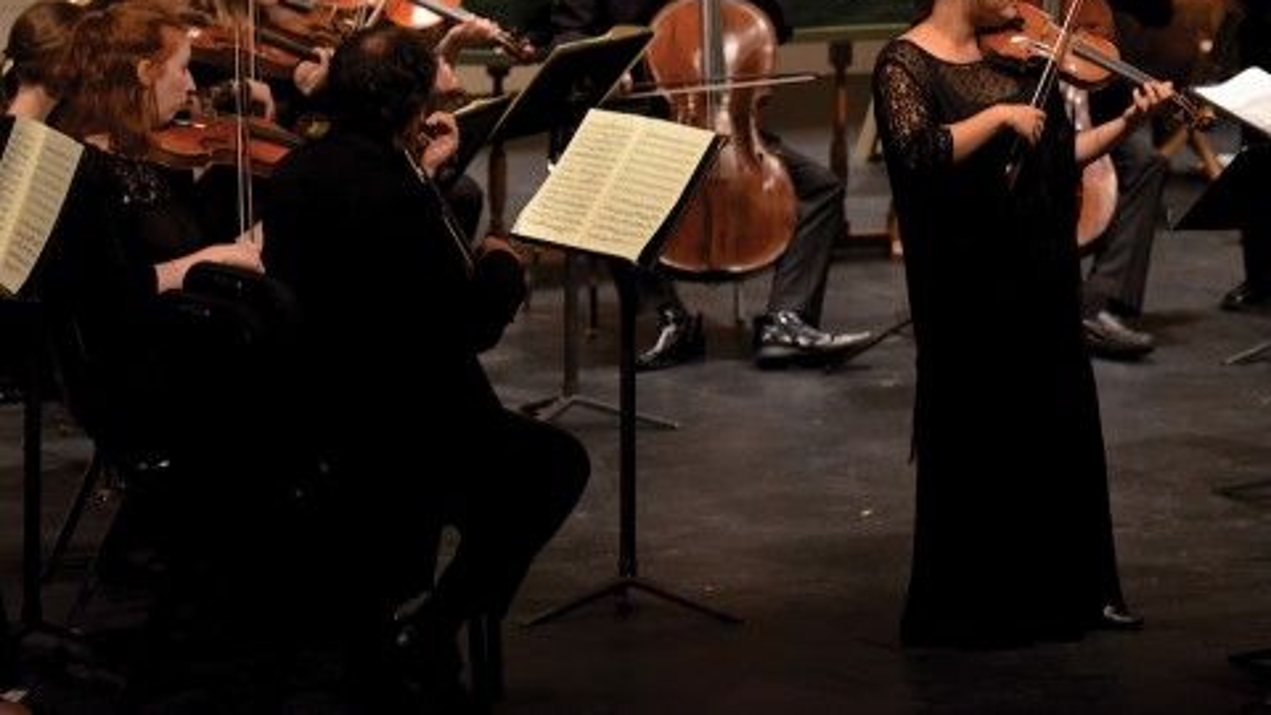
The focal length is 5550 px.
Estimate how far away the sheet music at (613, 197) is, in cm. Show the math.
Opposite edges: (511, 234), (716, 137)
Actual size ≈ 39.2 cm
Size in pixels = √((716 - 511)² + (234 - 137)²) = 227 px
Depth = focal length × actual size / size in pixels = 5550 × 39.2 / 227 = 958.4 cm
